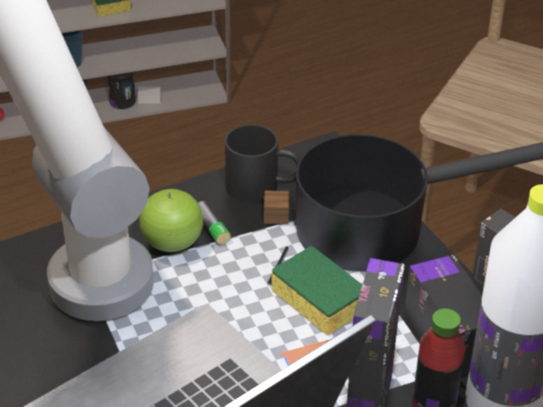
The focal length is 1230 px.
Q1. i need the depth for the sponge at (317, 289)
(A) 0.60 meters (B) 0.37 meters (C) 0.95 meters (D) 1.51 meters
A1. (D)

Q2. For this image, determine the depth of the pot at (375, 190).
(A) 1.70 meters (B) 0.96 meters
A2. (A)

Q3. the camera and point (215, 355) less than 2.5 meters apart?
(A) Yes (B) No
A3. (A)

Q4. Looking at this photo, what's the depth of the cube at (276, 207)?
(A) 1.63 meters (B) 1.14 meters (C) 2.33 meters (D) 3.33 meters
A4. (A)

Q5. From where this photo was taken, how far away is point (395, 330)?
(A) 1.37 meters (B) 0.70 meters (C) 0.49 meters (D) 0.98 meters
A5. (A)

